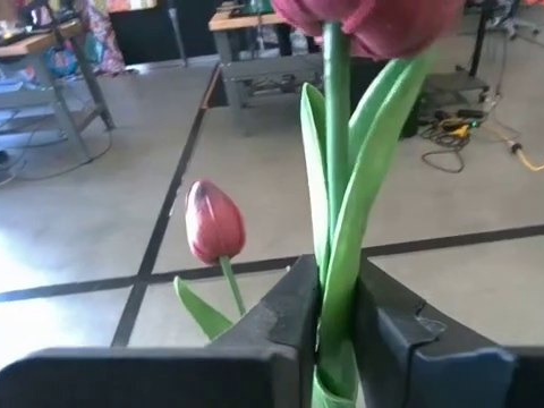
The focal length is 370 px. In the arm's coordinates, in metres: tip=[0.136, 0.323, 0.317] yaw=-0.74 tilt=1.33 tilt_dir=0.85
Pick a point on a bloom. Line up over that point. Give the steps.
Bloom: at (368, 23)
Going straight down, the gripper lands at: (331, 271)
Error right in the picture ≈ 0.009 m
Error up in the picture ≈ 0.006 m
Picture right, in the arm's axes = (cos(yaw), sin(yaw)) = (cos(-0.74), sin(-0.74)) = (0.738, -0.674)
Picture up, in the arm's axes = (-sin(yaw), cos(yaw)) = (0.674, 0.738)
Move = error right · picture right + error up · picture up = 0.009 · (0.738, -0.674) + 0.006 · (0.674, 0.738) = (0.011, -0.002) m
Target = tip + move = (0.136, 0.323) + (0.011, -0.002) = (0.147, 0.321) m
Distance to move = √(0.011² + (-0.002)²) = 0.011 m
Lined up to begin with (within 0.02 m)? 0.011 < 0.02, so yes
